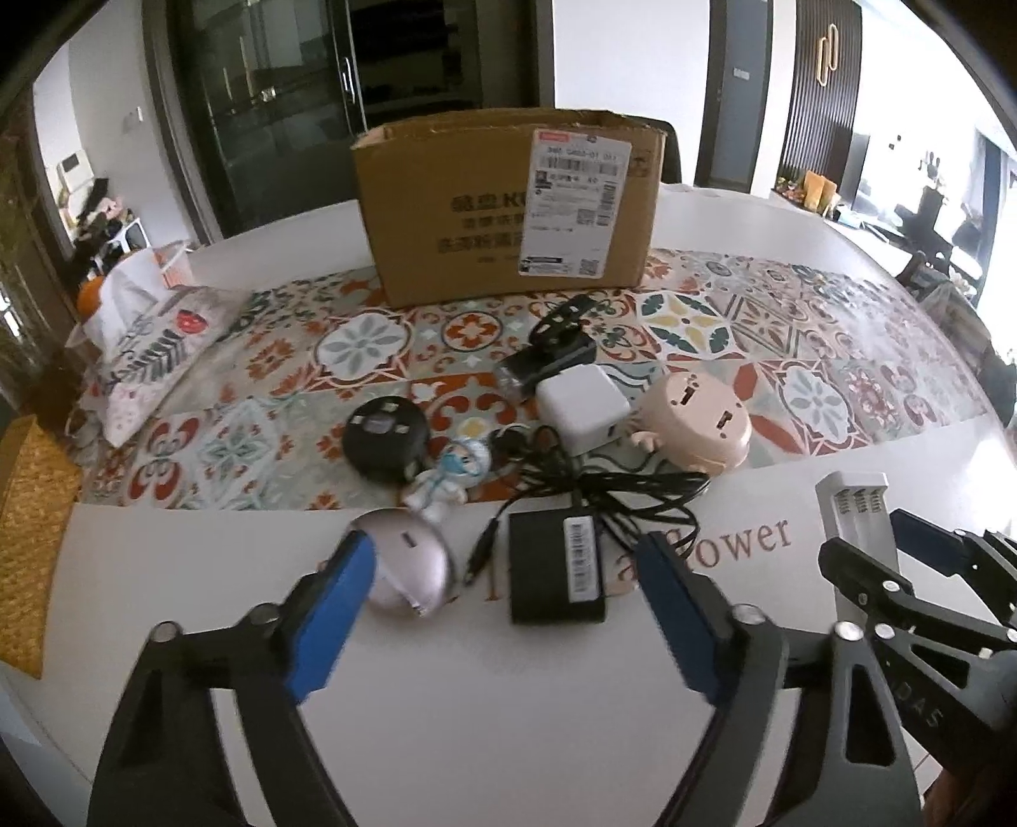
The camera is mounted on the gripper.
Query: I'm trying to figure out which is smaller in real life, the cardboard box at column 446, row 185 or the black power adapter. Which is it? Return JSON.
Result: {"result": "black power adapter"}
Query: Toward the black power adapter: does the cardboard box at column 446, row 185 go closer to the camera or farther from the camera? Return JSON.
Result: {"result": "closer"}
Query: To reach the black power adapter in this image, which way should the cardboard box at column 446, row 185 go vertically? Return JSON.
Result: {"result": "down"}
